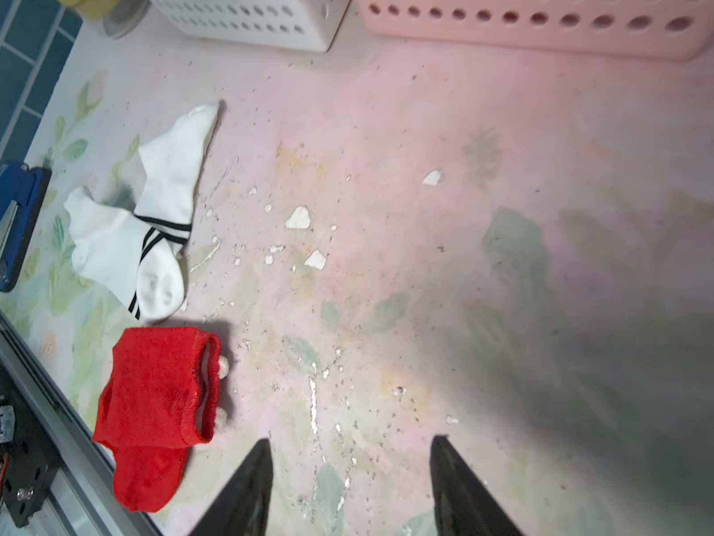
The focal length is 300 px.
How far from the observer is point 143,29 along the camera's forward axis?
373 mm

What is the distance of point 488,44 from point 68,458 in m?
0.482

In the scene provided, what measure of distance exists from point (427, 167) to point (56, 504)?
17.18 inches

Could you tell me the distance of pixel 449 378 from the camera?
17.6cm

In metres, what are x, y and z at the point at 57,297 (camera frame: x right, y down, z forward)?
(-0.343, 0.031, 0.324)

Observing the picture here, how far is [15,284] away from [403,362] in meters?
0.501

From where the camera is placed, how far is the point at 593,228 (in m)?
0.168

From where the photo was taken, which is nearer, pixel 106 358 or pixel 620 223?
pixel 620 223

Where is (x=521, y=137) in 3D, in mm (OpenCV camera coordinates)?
(99, -73, 189)

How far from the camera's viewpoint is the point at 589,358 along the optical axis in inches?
6.17

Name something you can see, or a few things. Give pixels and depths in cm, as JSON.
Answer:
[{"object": "red sock", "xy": [156, 385], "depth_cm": 22.6}]

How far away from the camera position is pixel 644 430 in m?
0.144

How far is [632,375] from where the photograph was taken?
0.492 ft

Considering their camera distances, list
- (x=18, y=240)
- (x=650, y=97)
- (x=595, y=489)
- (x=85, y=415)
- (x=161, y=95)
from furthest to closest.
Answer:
(x=18, y=240)
(x=161, y=95)
(x=85, y=415)
(x=650, y=97)
(x=595, y=489)

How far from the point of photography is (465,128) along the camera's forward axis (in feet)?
0.664

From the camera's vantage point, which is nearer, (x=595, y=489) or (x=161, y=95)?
(x=595, y=489)

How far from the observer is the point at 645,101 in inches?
6.76

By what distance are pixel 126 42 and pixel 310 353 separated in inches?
17.91
